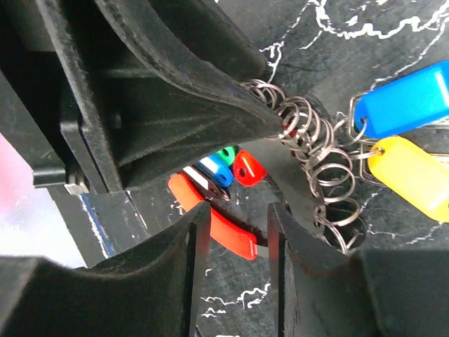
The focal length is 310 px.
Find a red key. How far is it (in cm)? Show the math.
Position in the image: (249, 170)
Endpoints: (235, 159), (258, 182)
Span in pixels = √((258 − 235)² + (182 − 159)²) = 33 px
True span ≈ 2.0 cm
Depth = focal length × true span / span in pixels = 310 × 2.0 / 33 = 18.8 cm
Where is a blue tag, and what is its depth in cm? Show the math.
Position in the image: (422, 97)
Endpoints: (407, 76), (426, 124)
Span in pixels = √((426 − 407)² + (124 − 76)²) = 52 px
True span ≈ 2.2 cm
Depth = focal length × true span / span in pixels = 310 × 2.2 / 52 = 13.1 cm
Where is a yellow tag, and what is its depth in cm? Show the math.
Position in the image: (426, 184)
Endpoints: (408, 201), (436, 161)
Span in pixels = √((436 − 408)² + (201 − 161)²) = 49 px
True span ≈ 2.0 cm
Depth = focal length × true span / span in pixels = 310 × 2.0 / 49 = 12.7 cm
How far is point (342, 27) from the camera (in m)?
0.141
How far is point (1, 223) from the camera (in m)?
0.450
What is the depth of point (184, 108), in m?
0.110
